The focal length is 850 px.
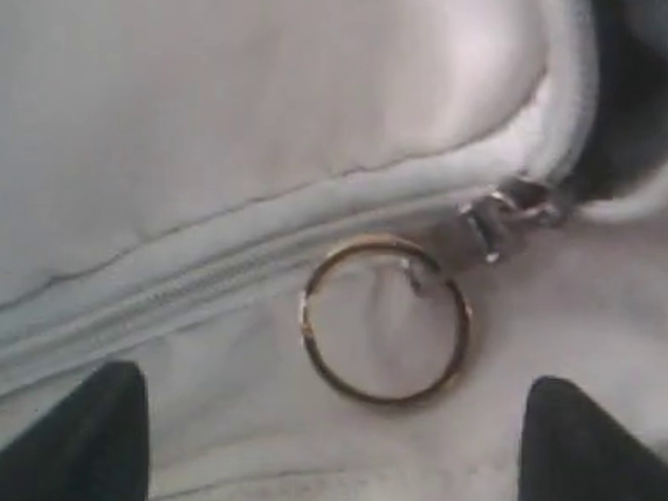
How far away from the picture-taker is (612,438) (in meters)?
0.10

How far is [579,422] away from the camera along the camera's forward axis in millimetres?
103

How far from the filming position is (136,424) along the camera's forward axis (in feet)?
0.37

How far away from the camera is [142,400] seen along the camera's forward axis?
0.11 meters

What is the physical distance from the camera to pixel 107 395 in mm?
104

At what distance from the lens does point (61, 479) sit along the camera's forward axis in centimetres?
8.7

